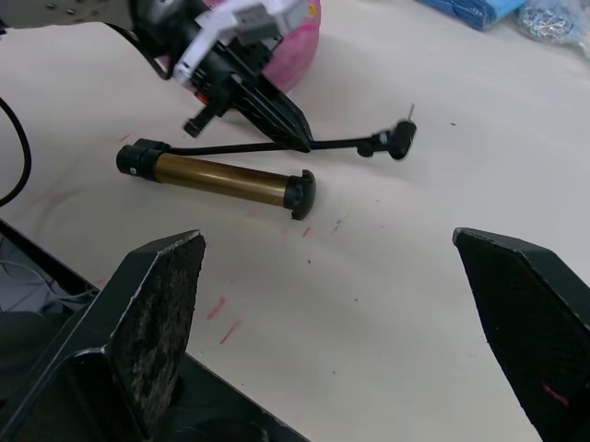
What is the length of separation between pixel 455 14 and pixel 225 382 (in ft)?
1.97

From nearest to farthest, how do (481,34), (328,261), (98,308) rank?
(98,308), (328,261), (481,34)

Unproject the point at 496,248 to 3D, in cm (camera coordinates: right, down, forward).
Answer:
(4.7, 0.7, 8.3)

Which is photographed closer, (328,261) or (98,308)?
(98,308)

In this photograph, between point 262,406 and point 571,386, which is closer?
point 571,386

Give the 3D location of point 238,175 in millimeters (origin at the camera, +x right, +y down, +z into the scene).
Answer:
(-51, -37, 320)

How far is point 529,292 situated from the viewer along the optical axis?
0.232 ft

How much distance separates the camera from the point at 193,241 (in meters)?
0.09

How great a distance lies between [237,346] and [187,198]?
0.484 ft

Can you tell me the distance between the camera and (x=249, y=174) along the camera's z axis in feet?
1.05

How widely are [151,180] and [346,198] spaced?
0.605 feet

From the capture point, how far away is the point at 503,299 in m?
0.08

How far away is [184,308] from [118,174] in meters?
0.31

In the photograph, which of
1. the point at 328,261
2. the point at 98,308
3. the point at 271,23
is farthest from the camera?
the point at 328,261

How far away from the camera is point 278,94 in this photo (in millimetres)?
287

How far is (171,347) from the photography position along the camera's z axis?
7.7cm

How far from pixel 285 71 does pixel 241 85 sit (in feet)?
0.35

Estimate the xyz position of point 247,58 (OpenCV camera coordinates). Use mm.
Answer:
(-34, -112, 252)

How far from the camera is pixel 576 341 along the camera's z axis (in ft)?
0.20

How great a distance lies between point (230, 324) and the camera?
26.7 cm

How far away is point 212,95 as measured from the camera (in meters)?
0.26

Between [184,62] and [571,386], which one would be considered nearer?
[571,386]
